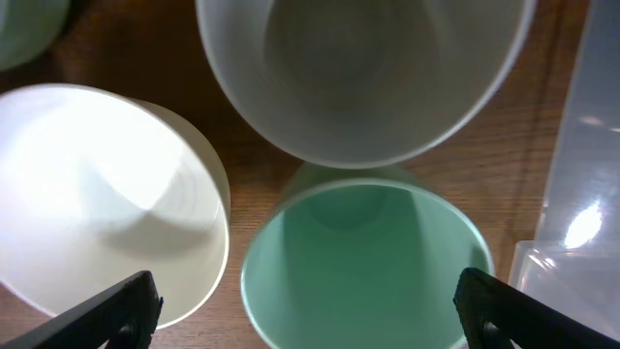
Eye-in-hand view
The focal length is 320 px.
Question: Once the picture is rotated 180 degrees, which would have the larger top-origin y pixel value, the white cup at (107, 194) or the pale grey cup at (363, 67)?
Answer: the pale grey cup

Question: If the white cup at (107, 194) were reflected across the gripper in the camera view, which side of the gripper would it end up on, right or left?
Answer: right

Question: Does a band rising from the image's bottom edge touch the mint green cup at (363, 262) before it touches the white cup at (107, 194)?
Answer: yes

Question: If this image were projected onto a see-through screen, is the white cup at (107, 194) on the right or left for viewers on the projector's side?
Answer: left

